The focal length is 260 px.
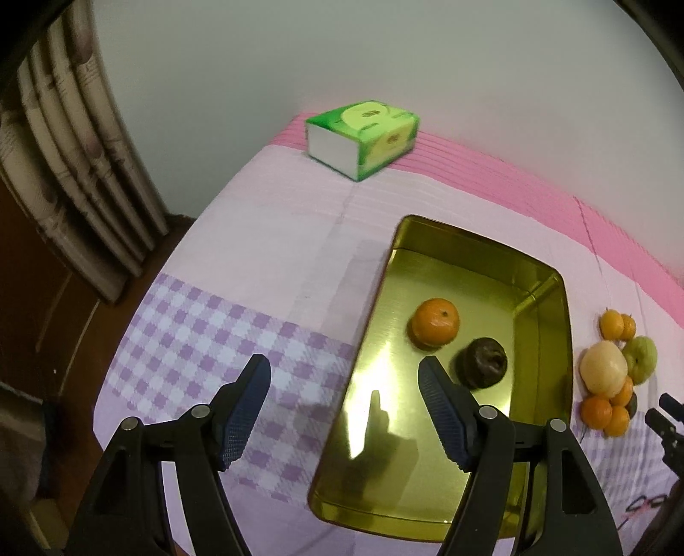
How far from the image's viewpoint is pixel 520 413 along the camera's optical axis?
16.9cm

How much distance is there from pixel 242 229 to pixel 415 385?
0.22 meters

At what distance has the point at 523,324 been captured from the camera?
212 millimetres

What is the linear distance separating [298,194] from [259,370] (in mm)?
235

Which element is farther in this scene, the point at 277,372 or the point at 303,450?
the point at 277,372

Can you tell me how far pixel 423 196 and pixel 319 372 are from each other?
0.23 metres

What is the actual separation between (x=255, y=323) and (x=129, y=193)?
2.898 ft

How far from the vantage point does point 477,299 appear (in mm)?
224

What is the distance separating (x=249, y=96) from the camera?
396mm

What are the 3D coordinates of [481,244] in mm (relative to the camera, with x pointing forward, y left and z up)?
(206, -121, 39)

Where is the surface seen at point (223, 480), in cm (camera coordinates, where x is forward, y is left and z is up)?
(14.1, 8.9, -14.2)

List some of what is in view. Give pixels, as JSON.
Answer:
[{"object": "tray", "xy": [567, 342]}]

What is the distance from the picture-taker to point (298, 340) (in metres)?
0.20

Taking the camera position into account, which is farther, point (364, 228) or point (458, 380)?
point (364, 228)

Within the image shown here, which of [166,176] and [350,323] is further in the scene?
[166,176]

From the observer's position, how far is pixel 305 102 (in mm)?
392

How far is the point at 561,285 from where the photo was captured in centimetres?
18.3

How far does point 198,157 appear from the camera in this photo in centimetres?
57.5
